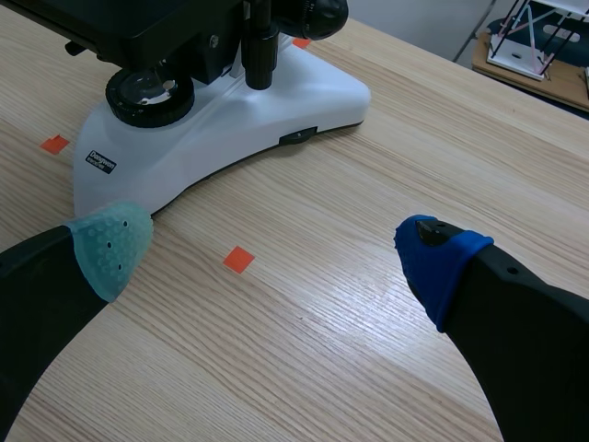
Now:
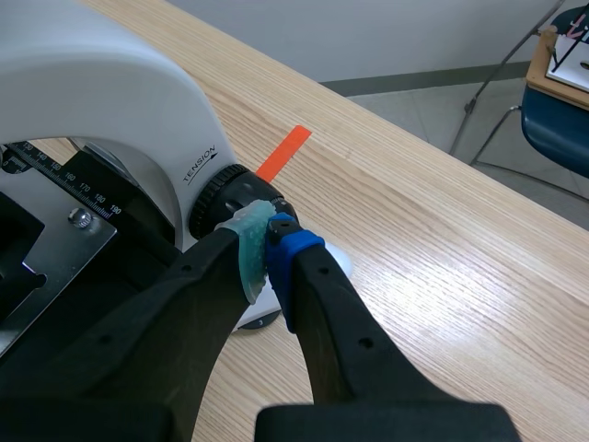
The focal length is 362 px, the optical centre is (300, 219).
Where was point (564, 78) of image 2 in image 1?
[501, 63]
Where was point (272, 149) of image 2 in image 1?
hidden
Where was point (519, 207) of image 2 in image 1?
[488, 85]
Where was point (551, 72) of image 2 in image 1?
[491, 58]
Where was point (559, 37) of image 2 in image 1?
[492, 36]
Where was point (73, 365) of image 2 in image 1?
on the gripper
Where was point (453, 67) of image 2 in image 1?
hidden
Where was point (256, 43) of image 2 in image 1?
hidden
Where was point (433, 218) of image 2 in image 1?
[423, 88]
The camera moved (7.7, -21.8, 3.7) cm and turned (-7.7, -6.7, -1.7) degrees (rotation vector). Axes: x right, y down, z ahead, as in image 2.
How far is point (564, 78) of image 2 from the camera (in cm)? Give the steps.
In image 1: (501, 63)
Lens distortion: small
Corrected for the turn = (501, 63) rotated by (7.7, 6.7, 1.7) degrees = (585, -7)
Shift in y = -7 - 78 = -85 px
Pixels from centre = -7 - 219 = -226 px
Depth = (focal length * move down - pixels from centre * move ahead) / shift = (362 * (-21.8) - (-226) * 3.7) / (-85) = (-7891.6 - (-836.2)) / (-85) = -7055.4 / (-85) = 83.0 cm
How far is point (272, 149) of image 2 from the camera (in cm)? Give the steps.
In image 1: hidden, so can't triangulate
Depth by eye: about 39.8 cm
